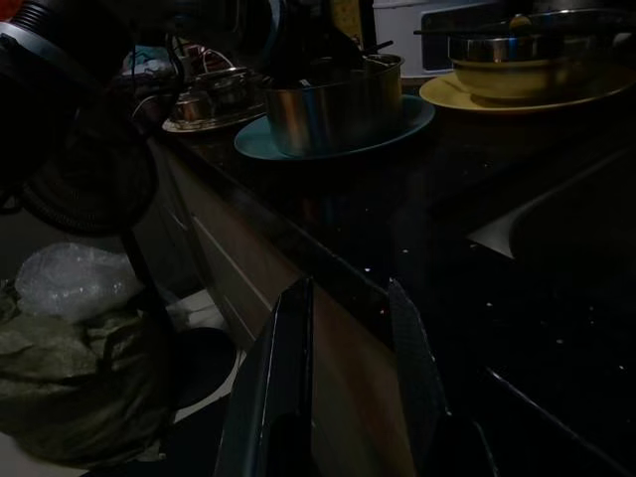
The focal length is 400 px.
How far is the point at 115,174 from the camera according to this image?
35.34 inches

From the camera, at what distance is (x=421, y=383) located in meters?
0.078

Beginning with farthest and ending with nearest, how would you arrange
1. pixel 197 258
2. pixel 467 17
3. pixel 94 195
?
pixel 197 258 → pixel 94 195 → pixel 467 17

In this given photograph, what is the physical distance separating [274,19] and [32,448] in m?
1.127

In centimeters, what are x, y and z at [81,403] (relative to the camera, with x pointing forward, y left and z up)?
(94.4, 55.7, -40.7)

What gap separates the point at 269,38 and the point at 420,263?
23.0 cm

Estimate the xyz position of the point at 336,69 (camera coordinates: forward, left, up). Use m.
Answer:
(0.385, -0.018, 0.156)

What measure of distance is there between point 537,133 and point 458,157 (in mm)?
86

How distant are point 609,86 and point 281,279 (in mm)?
388

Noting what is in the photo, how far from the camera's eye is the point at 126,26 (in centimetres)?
26.7

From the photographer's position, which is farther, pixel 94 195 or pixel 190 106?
pixel 94 195

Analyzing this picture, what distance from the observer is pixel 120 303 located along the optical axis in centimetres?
105.4

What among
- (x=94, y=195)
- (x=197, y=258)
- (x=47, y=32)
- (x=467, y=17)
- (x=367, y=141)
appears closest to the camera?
(x=47, y=32)

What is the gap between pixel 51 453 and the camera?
0.950 meters

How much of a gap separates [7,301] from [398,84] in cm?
115.4

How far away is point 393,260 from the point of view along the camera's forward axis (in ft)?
0.775

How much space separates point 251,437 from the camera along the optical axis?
0.063 meters

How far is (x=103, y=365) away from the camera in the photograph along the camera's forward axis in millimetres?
963

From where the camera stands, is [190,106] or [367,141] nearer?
[367,141]

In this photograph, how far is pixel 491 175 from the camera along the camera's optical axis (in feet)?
1.028

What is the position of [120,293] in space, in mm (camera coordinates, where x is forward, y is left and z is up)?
(1054, 518, -162)

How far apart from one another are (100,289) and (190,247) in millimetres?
278
